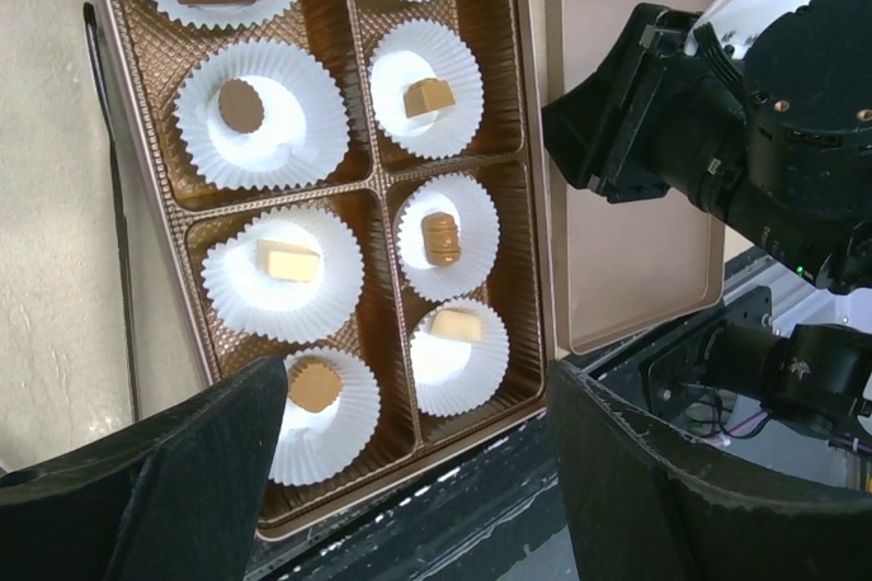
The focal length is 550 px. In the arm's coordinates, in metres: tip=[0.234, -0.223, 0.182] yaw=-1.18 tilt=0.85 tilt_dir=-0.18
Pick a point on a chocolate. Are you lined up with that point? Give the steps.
Chocolate: pixel (439, 225)
Where the gripper would land if lowered vertically: (263, 285)
Gap right in the picture ≈ 0.108 m
Gap up in the picture ≈ 0.028 m
Picture right, in the arm's axes = (cos(yaw), sin(yaw)) = (cos(-1.18), sin(-1.18)) = (0.381, -0.925)
Picture up, in the arm's axes = (-sin(yaw), cos(yaw)) = (0.925, 0.381)
Move = gap right * picture right + gap up * picture up = 0.108 * (0.381, -0.925) + 0.028 * (0.925, 0.381) = (0.067, -0.089) m
Goal = tip + move = (0.234, -0.223) + (0.067, -0.089) = (0.301, -0.312) m
Distance to move = sqrt(0.067^2 + (-0.089)^2) = 0.111 m
Lined up (within 0.02 m)? 0.111 >= 0.02, so no
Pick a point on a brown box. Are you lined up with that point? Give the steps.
Brown box: pixel (656, 267)
Where the gripper would land if lowered vertically: (263, 285)
Gap right in the picture ≈ 0.341 m
Gap up in the picture ≈ -0.014 m, after correcting for the viewing angle (in raw pixels, the point is above the landing spot)
Picture right, in the arm's axes = (cos(yaw), sin(yaw)) = (cos(-1.18), sin(-1.18)) = (0.381, -0.925)
Picture up, in the arm's axes = (-sin(yaw), cos(yaw)) = (0.925, 0.381)
Move = gap right * picture right + gap up * picture up = 0.341 * (0.381, -0.925) + (-0.014) * (0.925, 0.381) = (0.117, -0.321) m
Goal = tip + move = (0.234, -0.223) + (0.117, -0.321) = (0.351, -0.544) m
Distance to move = sqrt(0.117^2 + (-0.321)^2) = 0.342 m
Lined up (within 0.02 m)? 0.342 >= 0.02, so no
